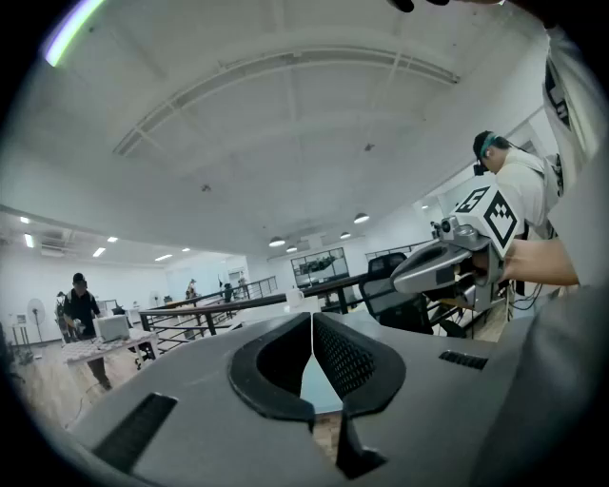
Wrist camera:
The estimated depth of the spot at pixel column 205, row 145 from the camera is 71 inches.
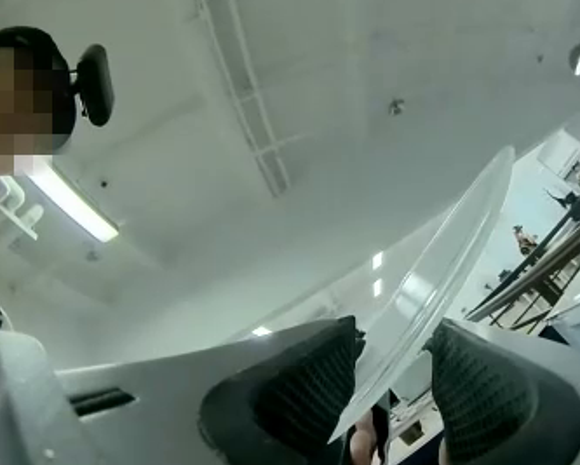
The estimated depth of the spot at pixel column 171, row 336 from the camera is 121 inches.
